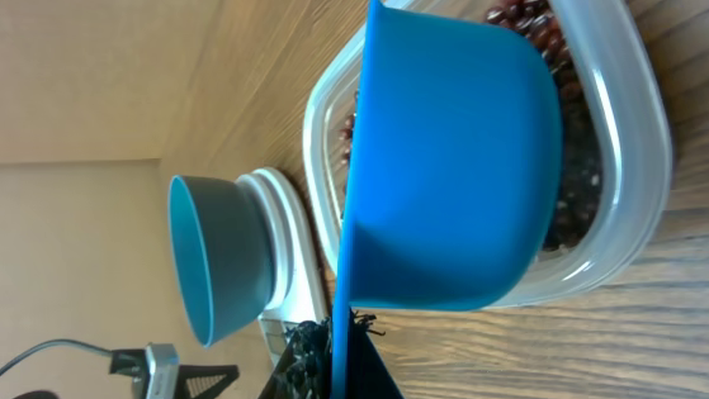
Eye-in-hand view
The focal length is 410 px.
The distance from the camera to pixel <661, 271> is 15.9cm.
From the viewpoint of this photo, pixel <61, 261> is 98.0cm away.
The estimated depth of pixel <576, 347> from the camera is 19.1cm.
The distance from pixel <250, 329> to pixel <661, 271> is 52.8cm.
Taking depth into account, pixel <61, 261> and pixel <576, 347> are 114.1cm apart.
